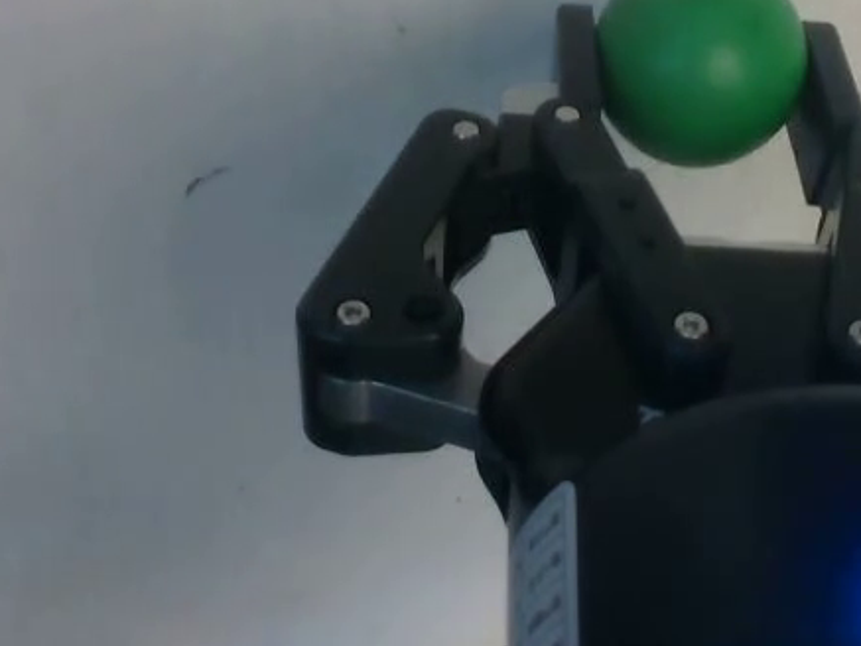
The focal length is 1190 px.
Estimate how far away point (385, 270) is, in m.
0.16
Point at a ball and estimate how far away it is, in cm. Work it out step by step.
Position in the image: (700, 36)
Opposite edges: (604, 69), (805, 45)
Size in the image = √((805 − 604)² + (69 − 45)²) = 202 px
Real size ≈ 3.4 cm
Depth = focal length × real size / size in the image = 1190 × 3.4 / 202 = 20.0 cm
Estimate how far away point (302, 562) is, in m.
0.44
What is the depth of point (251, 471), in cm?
41.1
